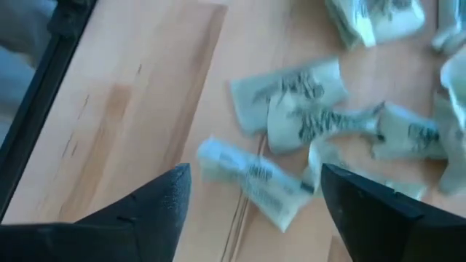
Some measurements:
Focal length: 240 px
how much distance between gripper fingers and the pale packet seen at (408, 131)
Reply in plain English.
roughly 7.8 cm
